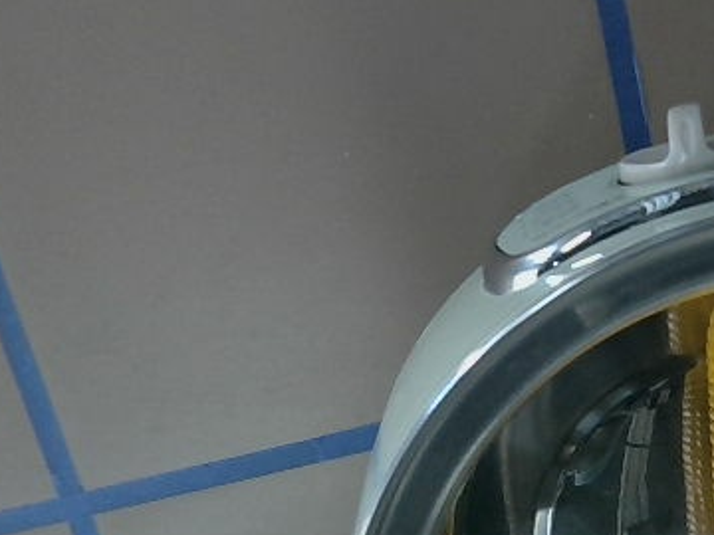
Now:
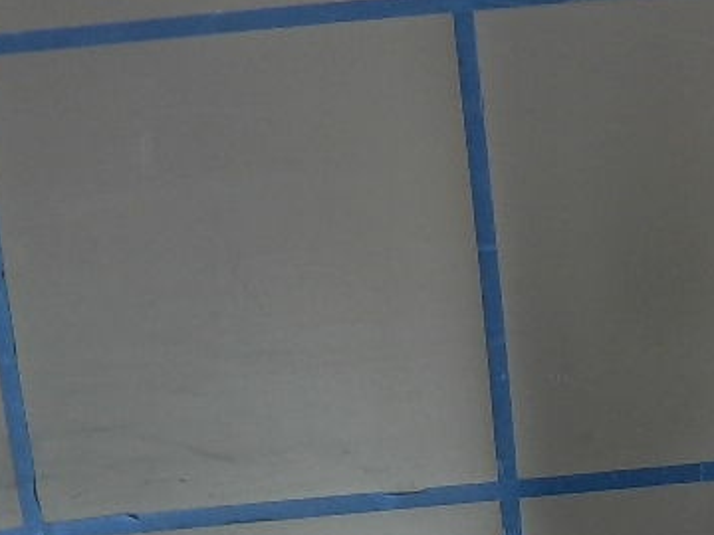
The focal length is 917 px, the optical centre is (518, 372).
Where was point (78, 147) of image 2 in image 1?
out of view
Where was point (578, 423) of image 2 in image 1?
[142, 411]
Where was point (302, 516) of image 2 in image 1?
out of view
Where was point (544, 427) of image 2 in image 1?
[100, 422]
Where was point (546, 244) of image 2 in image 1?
[40, 182]
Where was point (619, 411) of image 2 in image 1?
[192, 388]
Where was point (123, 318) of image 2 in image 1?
out of view
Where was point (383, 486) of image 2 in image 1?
out of view
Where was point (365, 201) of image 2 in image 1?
out of view
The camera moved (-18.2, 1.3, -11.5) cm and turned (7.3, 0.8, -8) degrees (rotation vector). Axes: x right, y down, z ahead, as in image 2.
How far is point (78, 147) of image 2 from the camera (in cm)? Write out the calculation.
Same point in image 1: out of view, so can't triangulate
Depth by eye ≈ 44.3 cm
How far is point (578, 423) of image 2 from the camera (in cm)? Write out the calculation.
Same point in image 1: (142, 411)
Lens distortion: small
Without the rotation = (142, 411) rotated by (-7.3, -0.8, 8) degrees = (113, 475)
Parallax in x = 113 - 578 = -465 px
Pixels from centre = 113 - 518 = -405 px
Depth = (focal length × move right - pixels from centre × move ahead) / parallax = (917 × (-18.2) - (-405) × (-11.5)) / (-465) = (-16689.4 - 4657.5) / (-465) = -21346.9 / (-465) = 45.9 cm
